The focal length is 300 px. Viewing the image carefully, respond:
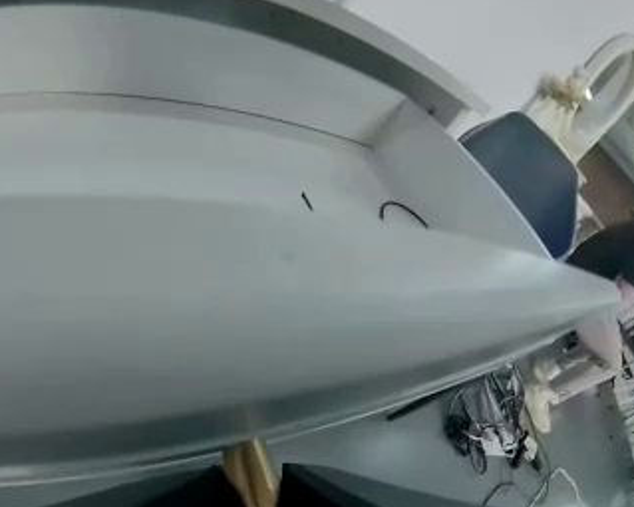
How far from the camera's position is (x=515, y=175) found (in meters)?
0.815

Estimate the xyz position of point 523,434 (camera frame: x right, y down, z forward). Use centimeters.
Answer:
(95.1, 73.3, 107.7)

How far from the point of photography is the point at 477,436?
0.955m

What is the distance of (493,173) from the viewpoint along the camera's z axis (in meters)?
0.817

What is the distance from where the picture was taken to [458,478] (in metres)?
0.845

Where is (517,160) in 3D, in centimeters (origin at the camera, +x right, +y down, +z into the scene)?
(56.4, -27.7, 80.4)

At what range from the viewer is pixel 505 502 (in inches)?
34.45

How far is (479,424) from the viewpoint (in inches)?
38.56

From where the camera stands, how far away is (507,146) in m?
0.797

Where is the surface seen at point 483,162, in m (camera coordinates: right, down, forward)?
(0.458, -0.260, 0.808)

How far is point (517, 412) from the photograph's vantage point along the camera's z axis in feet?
3.778

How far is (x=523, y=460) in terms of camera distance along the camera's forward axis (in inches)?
41.62
